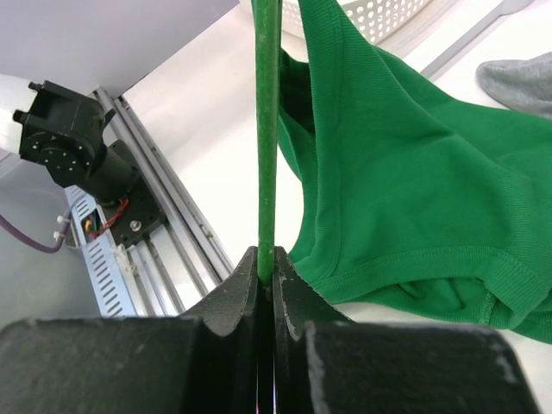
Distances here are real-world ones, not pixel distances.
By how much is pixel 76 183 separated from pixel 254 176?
8.19 inches

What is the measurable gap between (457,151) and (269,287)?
0.218 m

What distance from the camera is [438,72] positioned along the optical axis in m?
0.378

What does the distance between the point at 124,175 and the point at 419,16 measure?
434 mm

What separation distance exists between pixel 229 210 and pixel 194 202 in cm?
5.5

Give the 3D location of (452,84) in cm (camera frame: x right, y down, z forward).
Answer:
(19.2, -13.6, 36.4)

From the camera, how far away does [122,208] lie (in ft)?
1.422

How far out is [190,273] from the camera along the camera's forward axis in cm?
36.4

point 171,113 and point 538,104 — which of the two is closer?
point 538,104

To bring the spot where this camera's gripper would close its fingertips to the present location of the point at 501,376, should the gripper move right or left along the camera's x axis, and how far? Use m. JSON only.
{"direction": "right", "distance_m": 0.025}

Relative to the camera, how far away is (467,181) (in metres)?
0.247

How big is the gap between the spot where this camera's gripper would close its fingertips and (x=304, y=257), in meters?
0.152

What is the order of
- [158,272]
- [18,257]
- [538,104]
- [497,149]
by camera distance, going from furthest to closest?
[18,257], [158,272], [538,104], [497,149]

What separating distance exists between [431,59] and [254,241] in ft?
0.908

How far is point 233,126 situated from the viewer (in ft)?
1.499

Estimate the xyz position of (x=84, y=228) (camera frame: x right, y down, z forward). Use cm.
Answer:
(-26.3, 2.6, 45.9)

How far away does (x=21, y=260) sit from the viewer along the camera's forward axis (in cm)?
47.6

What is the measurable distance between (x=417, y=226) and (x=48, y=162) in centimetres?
36.9

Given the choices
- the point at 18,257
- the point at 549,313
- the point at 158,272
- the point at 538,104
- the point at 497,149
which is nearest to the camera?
the point at 549,313

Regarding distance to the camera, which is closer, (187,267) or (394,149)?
(394,149)

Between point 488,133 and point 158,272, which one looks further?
point 158,272

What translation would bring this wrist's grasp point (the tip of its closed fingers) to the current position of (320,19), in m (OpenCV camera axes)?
(0.031, -0.139, 0.061)

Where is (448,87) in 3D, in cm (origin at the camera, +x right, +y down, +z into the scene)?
(18.7, -13.3, 36.3)

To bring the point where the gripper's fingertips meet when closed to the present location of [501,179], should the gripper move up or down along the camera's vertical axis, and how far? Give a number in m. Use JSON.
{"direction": "up", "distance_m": 0.040}

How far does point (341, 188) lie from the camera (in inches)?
11.11

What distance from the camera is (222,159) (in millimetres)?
433

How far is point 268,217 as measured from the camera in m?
0.110
